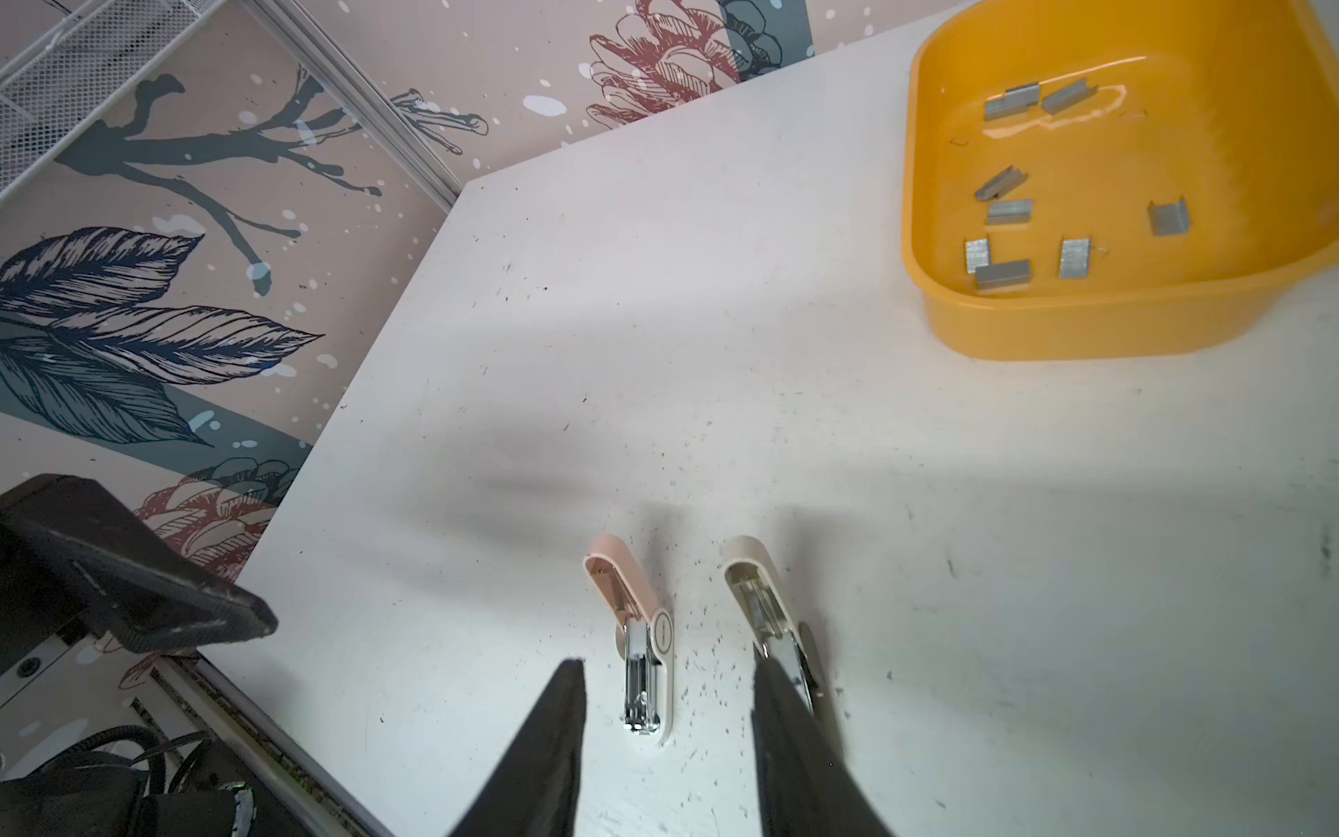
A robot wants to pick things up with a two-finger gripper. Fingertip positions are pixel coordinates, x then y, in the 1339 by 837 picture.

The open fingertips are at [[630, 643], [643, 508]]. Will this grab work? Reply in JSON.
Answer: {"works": true}

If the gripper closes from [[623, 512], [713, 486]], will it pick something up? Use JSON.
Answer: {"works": false, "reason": "misses"}

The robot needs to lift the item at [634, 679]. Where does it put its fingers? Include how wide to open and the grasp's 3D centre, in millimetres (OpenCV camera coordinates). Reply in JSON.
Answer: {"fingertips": [[587, 597], [664, 580]], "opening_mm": 52, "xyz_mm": [-25, 95, 267]}

